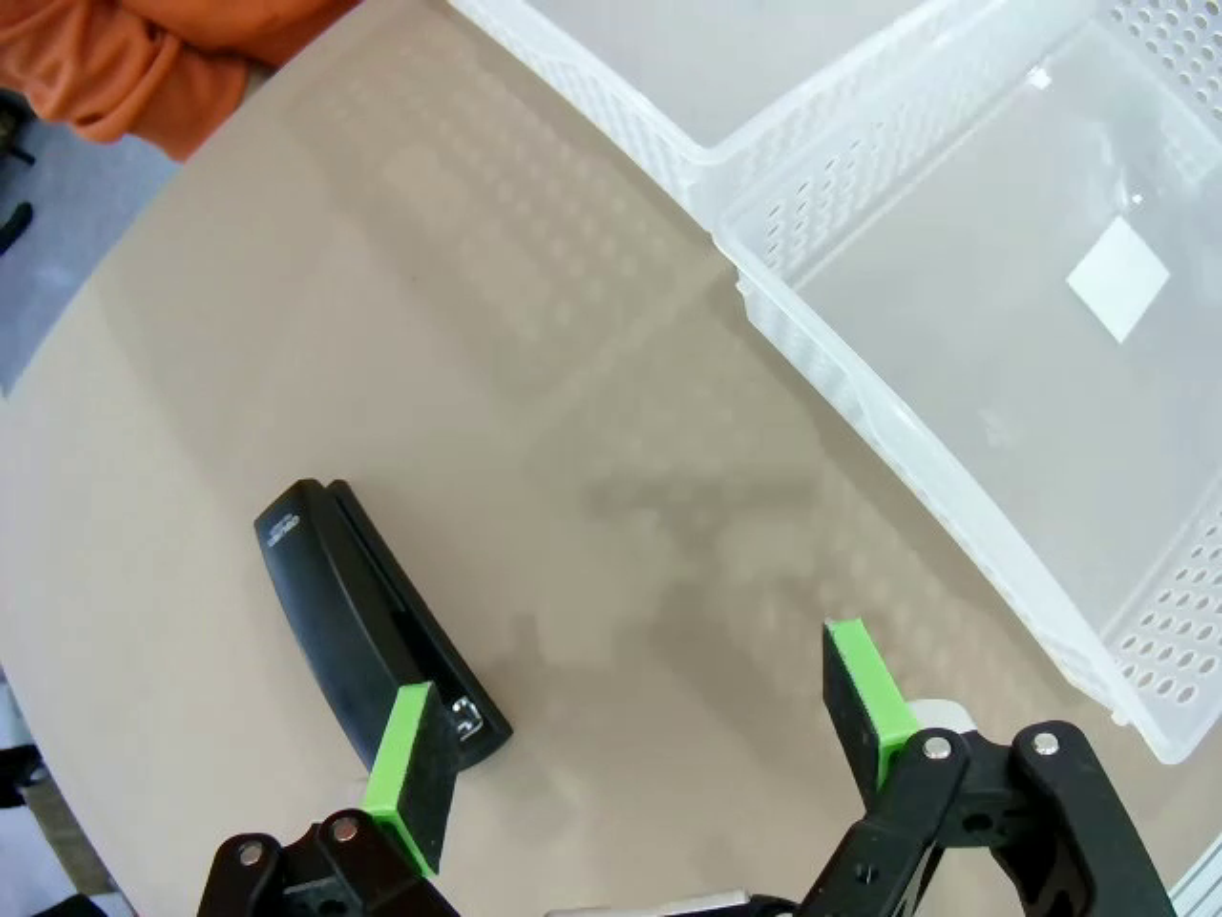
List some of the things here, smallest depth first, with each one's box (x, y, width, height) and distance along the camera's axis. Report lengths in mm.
black stapler: [254, 480, 258, 290], 210 mm
clear plastic basket: [716, 0, 506, 762], 234 mm
clear plastic basket: [451, 0, 641, 227], 259 mm

